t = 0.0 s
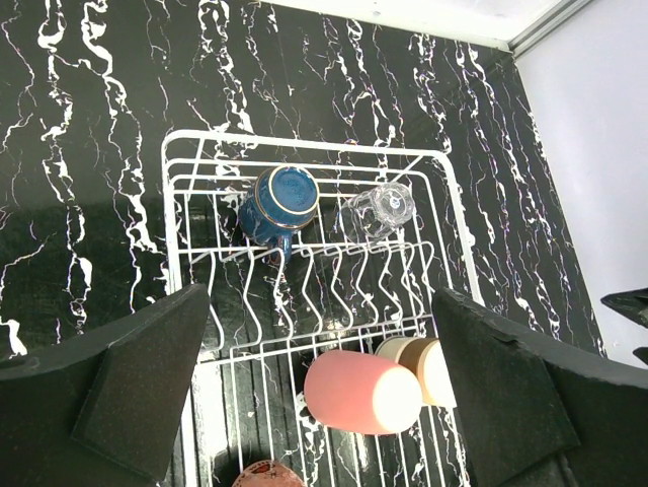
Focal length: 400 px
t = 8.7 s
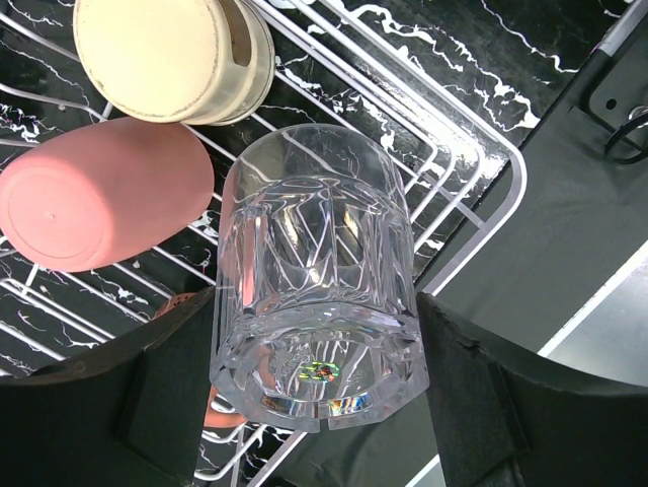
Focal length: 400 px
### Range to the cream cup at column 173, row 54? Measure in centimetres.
approximately 16.1 cm

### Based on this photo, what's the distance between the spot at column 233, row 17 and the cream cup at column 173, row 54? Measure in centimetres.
approximately 3.3 cm

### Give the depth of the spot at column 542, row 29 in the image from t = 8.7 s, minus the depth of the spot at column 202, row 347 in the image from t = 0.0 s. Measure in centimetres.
-14.6 cm

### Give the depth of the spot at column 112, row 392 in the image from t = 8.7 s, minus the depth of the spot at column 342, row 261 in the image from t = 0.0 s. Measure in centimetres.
-41.6 cm

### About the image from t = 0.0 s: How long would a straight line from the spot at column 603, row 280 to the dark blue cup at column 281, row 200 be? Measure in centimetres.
approximately 64.0 cm

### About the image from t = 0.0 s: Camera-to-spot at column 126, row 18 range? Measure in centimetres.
approximately 43.8 cm

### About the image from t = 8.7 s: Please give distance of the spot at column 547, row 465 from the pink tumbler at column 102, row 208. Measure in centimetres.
approximately 17.3 cm

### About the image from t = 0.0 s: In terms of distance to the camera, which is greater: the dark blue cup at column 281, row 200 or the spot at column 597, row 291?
the spot at column 597, row 291

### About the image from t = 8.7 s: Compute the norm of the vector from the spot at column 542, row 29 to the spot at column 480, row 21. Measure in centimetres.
approximately 3.9 cm

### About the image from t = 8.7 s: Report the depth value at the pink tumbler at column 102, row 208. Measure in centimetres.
approximately 16.5 cm

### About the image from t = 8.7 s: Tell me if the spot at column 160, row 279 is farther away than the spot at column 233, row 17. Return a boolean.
true

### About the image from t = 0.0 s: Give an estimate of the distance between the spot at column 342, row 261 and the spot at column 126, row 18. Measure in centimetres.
approximately 36.9 cm

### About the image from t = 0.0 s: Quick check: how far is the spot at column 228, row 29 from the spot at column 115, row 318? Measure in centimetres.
approximately 37.1 cm

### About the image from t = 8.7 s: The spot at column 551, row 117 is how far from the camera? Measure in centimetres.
approximately 26.1 cm

